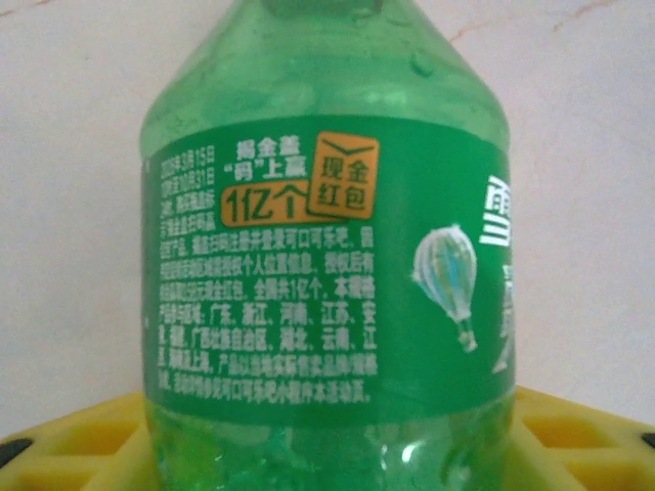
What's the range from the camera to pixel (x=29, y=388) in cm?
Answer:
Looks like 9.5 cm.
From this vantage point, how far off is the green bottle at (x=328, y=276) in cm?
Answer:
About 5.3 cm from the camera.
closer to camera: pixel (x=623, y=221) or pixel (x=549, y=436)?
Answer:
The nearer one is pixel (x=549, y=436).
